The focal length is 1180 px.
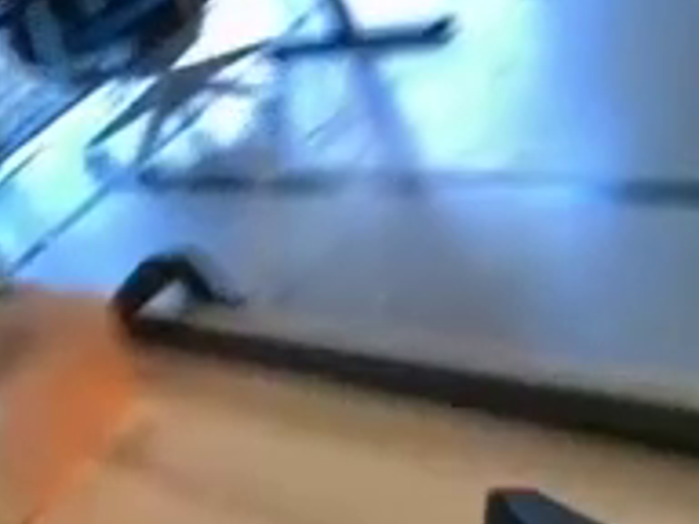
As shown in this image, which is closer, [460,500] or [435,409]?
[460,500]

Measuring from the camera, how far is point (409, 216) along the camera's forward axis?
2.707 metres

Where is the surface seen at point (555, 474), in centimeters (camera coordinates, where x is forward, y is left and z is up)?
(54.9, -8.9, -9.6)

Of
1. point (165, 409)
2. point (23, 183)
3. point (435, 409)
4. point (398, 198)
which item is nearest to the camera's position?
point (435, 409)

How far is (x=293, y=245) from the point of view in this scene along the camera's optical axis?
9.229ft

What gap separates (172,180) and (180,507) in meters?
2.841

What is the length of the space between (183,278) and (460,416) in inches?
10.92

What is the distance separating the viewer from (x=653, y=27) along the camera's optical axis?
9.787ft

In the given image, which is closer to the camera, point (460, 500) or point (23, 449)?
point (460, 500)

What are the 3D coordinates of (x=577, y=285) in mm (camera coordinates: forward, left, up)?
(2253, -395, -48)

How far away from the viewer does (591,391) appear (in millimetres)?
566

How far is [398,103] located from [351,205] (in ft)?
1.520

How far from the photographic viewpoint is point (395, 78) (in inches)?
132.51

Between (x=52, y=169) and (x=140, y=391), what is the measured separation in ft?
10.249

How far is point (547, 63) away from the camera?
10.031 ft

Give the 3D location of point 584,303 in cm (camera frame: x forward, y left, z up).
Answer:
(219.0, -39.7, -7.8)

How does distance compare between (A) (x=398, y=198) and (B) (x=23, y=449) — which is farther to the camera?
(A) (x=398, y=198)

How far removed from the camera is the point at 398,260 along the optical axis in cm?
257.8

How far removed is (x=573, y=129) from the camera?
273.9cm

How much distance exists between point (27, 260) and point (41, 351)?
265.9 cm

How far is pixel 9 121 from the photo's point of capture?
3618mm

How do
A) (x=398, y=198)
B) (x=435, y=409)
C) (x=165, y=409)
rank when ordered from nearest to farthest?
(x=435, y=409)
(x=165, y=409)
(x=398, y=198)

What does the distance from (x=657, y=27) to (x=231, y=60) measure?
4.681 ft
